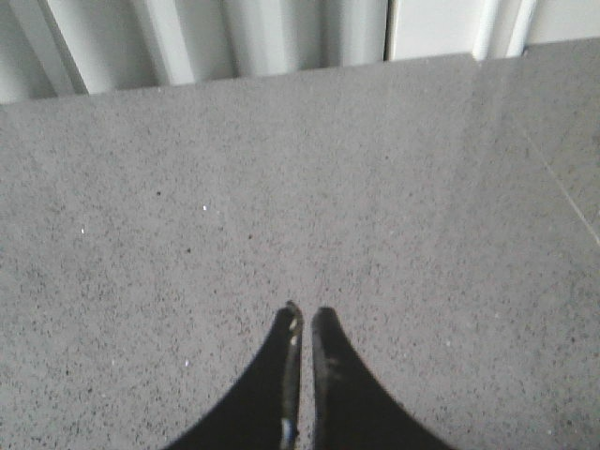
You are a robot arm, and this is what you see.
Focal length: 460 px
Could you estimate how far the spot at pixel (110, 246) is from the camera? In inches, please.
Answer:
17.9 in.
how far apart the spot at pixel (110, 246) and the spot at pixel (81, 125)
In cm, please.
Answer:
22.5 cm.
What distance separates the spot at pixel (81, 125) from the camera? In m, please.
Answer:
0.595 m.
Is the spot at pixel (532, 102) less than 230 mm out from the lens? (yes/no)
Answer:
No.
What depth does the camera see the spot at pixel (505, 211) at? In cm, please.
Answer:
45.4 cm.
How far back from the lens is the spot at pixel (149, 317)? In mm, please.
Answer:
396 mm.
